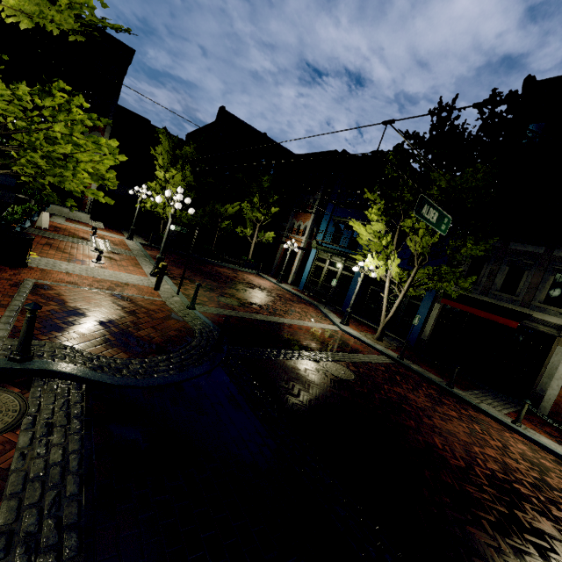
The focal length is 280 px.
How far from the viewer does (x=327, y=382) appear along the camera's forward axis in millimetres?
7320

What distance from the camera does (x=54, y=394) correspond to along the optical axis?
3.84 m

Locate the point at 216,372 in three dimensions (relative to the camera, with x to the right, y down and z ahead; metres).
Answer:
(-1.35, 1.92, 5.87)

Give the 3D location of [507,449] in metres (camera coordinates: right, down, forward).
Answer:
(5.67, 4.21, 7.04)

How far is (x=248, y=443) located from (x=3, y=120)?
5.47 meters

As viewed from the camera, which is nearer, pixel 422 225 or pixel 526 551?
pixel 526 551

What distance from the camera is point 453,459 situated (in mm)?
5695

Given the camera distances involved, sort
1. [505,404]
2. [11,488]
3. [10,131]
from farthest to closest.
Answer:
1. [505,404]
2. [10,131]
3. [11,488]

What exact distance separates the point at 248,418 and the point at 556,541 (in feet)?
16.9

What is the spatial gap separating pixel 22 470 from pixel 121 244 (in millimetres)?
15145

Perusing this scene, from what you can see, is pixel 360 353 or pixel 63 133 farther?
pixel 360 353

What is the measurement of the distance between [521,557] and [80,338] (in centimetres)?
764

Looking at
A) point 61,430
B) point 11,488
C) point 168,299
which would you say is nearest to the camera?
point 11,488

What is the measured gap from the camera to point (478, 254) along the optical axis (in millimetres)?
11016

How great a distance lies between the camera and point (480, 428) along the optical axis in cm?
774

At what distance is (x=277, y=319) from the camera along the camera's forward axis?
11.8 metres

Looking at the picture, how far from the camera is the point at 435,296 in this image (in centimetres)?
1515

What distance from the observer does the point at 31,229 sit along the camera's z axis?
12.0 metres

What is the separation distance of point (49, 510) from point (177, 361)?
10.6ft

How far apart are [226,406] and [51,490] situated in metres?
2.52

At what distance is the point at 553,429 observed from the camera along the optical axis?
9.49m

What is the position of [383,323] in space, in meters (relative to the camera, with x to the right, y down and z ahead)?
(4.98, 2.07, 13.67)

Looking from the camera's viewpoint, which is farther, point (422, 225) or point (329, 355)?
point (422, 225)
